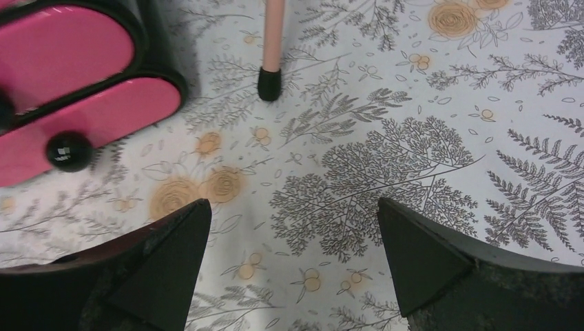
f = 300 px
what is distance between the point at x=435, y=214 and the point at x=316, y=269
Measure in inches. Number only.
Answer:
3.6
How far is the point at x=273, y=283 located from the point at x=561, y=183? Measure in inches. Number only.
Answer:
8.3
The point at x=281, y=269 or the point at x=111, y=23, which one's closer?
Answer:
point at x=111, y=23
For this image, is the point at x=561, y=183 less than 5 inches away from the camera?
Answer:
No.
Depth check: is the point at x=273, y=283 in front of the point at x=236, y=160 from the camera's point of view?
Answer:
Yes.
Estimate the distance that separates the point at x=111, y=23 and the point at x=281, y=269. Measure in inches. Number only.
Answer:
7.2
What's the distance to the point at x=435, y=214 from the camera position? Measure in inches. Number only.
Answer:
8.1
